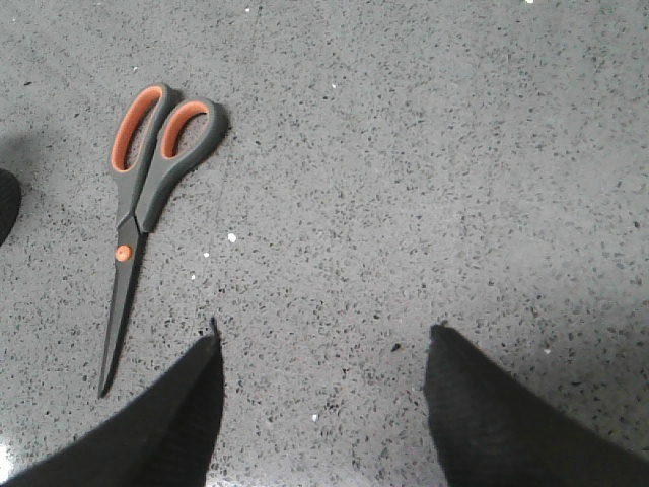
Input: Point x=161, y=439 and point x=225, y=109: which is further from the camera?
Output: Point x=225, y=109
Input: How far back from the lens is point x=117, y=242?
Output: 12.2 inches
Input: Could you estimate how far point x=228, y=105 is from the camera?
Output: 13.0 inches
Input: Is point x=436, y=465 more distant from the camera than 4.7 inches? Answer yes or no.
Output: Yes
